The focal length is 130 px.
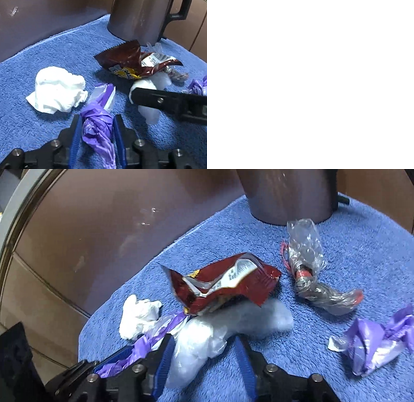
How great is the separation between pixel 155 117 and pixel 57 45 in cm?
21.4

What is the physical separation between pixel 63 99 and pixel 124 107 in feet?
0.253

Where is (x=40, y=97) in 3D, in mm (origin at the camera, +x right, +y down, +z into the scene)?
(-67, 14, 127)

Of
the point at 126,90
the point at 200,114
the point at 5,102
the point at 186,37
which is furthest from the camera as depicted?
the point at 186,37

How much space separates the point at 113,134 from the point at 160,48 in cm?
20.8

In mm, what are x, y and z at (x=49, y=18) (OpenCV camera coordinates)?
(-113, -139, 232)

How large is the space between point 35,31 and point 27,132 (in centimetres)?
19.8

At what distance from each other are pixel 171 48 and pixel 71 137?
1.190ft

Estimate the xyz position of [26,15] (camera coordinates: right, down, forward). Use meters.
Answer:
(-0.138, -0.124, 0.181)

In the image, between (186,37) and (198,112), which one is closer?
(198,112)

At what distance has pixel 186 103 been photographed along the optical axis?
7.7 centimetres

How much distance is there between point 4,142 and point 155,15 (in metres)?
0.352

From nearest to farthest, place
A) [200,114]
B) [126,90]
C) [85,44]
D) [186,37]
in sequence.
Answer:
1. [200,114]
2. [126,90]
3. [85,44]
4. [186,37]

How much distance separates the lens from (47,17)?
0.229 metres

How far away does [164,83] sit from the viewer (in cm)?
17.1

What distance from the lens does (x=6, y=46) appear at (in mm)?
178

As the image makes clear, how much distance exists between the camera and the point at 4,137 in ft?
0.334

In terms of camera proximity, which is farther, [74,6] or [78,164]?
[74,6]

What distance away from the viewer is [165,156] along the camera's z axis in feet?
0.224

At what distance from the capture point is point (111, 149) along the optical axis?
0.328 feet

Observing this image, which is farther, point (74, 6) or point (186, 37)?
point (186, 37)

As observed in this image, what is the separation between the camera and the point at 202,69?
0.979ft

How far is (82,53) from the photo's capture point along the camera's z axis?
0.231 meters
